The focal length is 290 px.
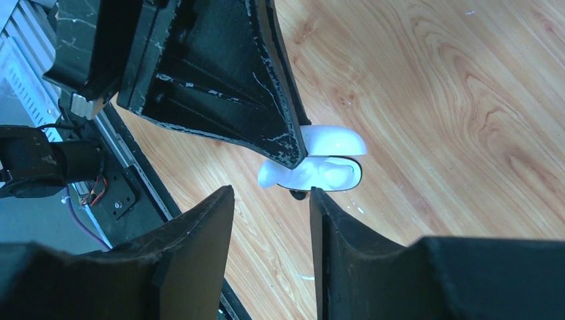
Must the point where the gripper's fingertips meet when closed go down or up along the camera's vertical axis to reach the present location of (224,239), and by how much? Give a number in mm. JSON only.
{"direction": "down", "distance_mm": 19}

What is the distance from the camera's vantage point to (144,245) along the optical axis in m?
0.07

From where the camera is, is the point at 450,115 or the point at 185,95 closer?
the point at 185,95

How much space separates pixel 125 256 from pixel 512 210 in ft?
1.08

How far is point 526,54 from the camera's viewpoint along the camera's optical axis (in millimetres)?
253

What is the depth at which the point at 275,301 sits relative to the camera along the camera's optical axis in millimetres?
371

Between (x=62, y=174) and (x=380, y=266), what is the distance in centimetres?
46.3

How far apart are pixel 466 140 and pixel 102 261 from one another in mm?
314

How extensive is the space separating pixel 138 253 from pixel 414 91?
294 millimetres

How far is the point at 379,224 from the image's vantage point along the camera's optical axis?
314 mm

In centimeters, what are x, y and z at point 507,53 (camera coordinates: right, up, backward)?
(20.7, 9.5, -25.8)

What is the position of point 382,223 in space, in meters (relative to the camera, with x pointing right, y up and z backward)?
(0.113, -0.071, -0.312)

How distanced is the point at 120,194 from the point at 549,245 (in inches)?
19.49

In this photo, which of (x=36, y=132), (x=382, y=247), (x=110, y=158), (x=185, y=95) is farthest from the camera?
(x=110, y=158)

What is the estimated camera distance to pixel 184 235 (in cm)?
8.4

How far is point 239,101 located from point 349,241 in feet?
0.24

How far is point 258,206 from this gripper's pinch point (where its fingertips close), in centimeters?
22.1

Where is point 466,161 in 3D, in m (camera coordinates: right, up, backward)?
(0.183, -0.003, -0.278)

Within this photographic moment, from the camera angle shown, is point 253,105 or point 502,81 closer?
point 253,105

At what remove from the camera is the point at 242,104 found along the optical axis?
12.4 cm

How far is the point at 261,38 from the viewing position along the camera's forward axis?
0.323ft

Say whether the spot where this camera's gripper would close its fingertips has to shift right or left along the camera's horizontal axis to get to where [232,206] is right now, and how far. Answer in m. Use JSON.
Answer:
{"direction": "left", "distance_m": 0.018}

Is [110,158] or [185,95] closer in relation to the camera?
[185,95]

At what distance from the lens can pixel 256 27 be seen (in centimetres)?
9.5

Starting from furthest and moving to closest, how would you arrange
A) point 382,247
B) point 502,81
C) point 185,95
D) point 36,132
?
point 36,132 > point 502,81 > point 185,95 > point 382,247

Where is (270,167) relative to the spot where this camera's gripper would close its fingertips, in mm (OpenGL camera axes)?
(1, 13, -12)

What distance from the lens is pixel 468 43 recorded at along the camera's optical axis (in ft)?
0.88
